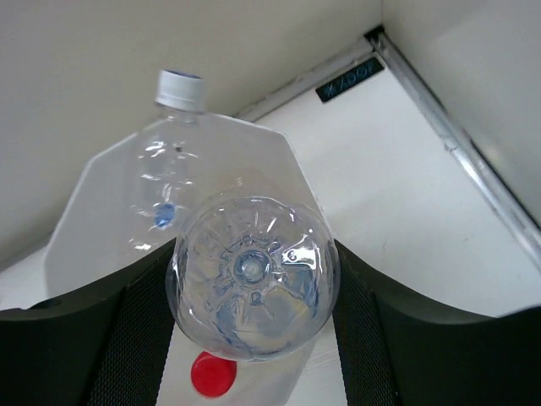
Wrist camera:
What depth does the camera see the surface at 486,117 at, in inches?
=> 16.0 inches.
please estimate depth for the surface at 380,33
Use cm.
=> 53.7 centimetres.
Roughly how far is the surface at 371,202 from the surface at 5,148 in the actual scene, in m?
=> 0.502 metres.
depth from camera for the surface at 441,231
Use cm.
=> 43.3 centimetres.
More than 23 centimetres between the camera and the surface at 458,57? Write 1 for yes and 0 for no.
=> 1
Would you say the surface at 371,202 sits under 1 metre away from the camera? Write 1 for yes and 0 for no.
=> 1
